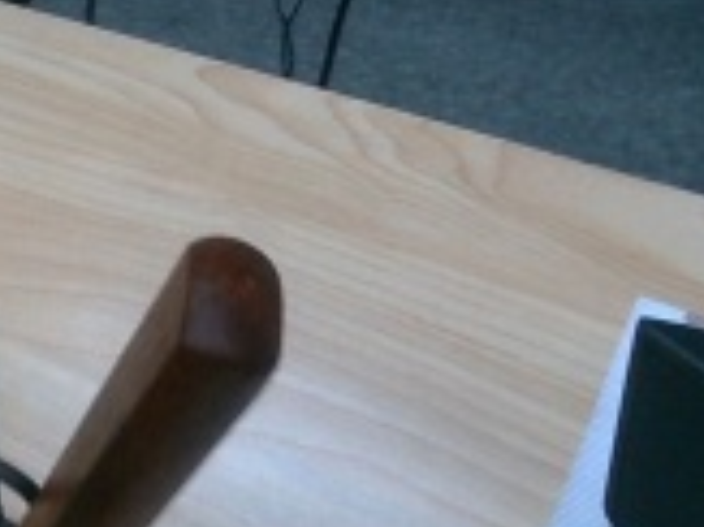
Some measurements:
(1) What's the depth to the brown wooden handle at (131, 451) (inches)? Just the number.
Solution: 3.6
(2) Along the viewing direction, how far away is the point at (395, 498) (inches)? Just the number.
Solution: 10.6
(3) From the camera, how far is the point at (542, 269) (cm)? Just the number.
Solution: 31.6
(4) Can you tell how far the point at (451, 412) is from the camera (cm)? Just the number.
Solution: 28.6
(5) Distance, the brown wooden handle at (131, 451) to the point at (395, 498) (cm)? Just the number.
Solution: 18.9
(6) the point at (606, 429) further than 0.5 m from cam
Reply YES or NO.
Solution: NO
